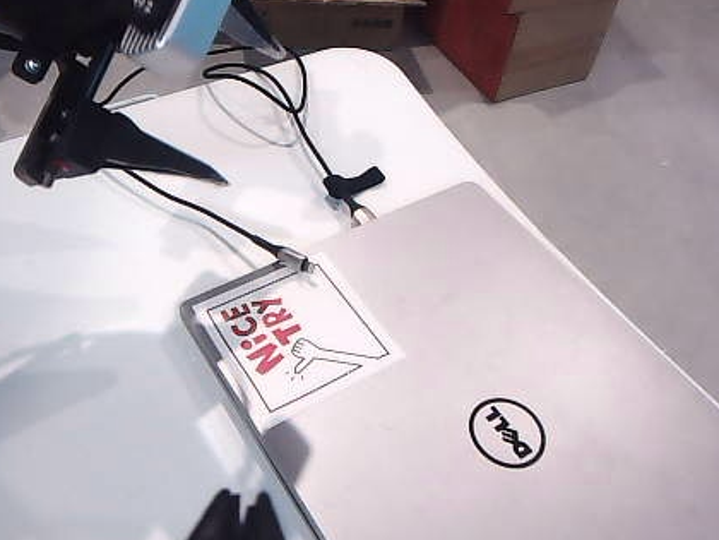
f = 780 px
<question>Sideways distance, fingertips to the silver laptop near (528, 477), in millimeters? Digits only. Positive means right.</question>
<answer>111</answer>
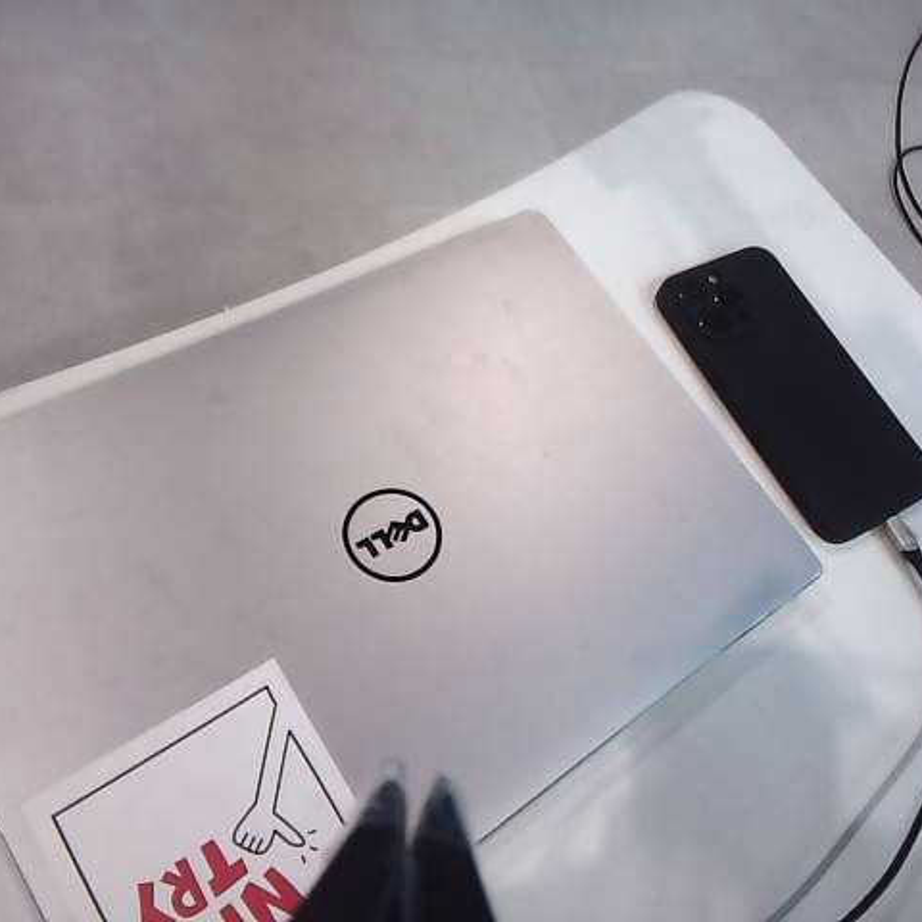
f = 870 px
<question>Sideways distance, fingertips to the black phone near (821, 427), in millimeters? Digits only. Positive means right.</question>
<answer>167</answer>
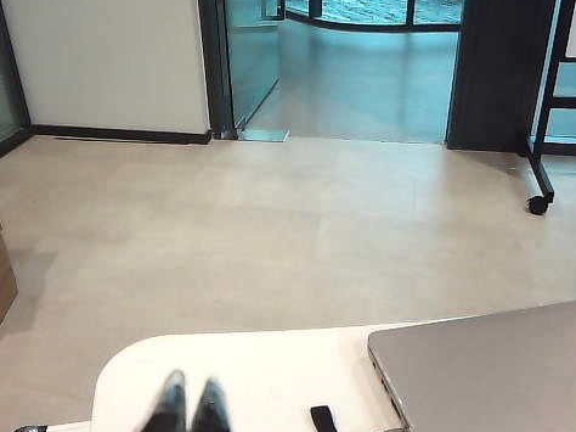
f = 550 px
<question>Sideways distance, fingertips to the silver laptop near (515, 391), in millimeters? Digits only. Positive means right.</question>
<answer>186</answer>
